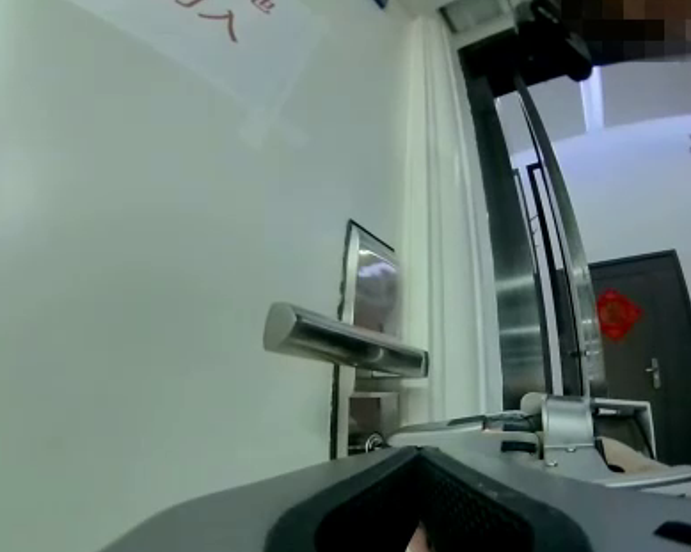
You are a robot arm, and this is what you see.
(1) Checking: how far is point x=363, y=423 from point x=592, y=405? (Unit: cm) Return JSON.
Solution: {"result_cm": 16.8}
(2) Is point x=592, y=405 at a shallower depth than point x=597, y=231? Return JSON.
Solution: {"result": true}
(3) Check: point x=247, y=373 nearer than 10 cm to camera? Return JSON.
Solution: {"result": false}
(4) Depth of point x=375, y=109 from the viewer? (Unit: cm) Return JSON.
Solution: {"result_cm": 35.1}
